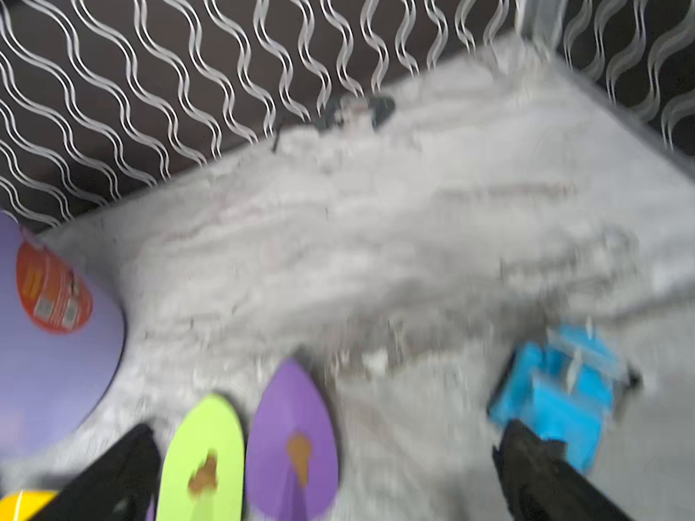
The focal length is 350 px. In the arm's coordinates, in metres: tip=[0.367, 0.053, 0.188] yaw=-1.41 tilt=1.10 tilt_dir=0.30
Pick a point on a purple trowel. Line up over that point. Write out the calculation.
Purple trowel: pixel (294, 437)
Where the gripper would land: (400, 485)
Error right in the image ≈ -0.075 m
Error up in the image ≈ 0.028 m
Image right, in the arm's axes = (cos(yaw), sin(yaw)) = (cos(-1.41), sin(-1.41)) = (0.160, -0.987)
Image up, in the arm's axes = (-sin(yaw), cos(yaw)) = (0.987, 0.160)
Move = error right × image right + error up × image up = -0.075 × (0.160, -0.987) + 0.028 × (0.987, 0.160) = (0.016, 0.079) m
Goal = tip + move = (0.367, 0.053) + (0.016, 0.079) = (0.383, 0.132) m
Length of the move = √(0.016² + 0.079²) = 0.081 m
Lined up before moving (within 0.02 m)? 0.081 ≥ 0.02, so no
